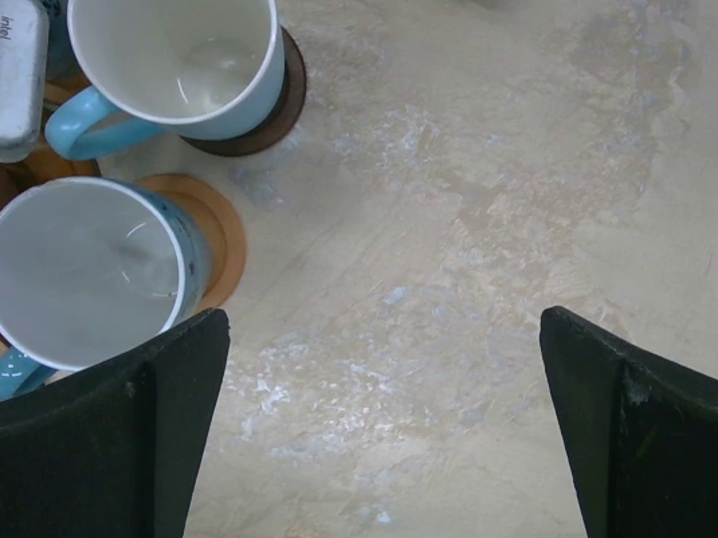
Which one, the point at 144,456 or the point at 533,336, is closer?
the point at 144,456

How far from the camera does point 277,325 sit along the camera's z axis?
0.34 m

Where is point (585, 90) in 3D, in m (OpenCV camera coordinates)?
(0.149, -0.117, 0.335)

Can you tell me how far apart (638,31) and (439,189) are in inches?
6.68

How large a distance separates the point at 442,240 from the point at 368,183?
60 millimetres

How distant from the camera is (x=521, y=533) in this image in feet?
1.18

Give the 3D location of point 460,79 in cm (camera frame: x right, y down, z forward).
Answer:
(6.5, -12.1, 33.0)

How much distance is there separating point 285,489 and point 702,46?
405 mm

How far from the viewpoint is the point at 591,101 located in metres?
0.34

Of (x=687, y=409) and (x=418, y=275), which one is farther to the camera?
(x=418, y=275)

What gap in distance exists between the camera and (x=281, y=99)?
32.1cm

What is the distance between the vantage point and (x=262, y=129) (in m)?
0.32

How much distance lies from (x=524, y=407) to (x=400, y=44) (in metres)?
0.25

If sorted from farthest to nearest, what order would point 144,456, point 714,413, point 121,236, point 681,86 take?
point 681,86 > point 121,236 > point 144,456 > point 714,413

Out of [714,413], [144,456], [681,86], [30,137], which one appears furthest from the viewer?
[681,86]

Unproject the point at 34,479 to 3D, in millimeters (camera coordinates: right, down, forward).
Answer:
(-43, 28, 71)

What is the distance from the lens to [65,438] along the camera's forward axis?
0.08 meters

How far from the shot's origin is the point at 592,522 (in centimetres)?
11.2

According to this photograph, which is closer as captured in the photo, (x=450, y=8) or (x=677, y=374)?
(x=677, y=374)

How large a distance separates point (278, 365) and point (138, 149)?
15.8 centimetres

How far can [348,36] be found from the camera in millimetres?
325

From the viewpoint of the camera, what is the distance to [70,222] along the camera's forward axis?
25.6cm

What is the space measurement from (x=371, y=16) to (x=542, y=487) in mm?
331
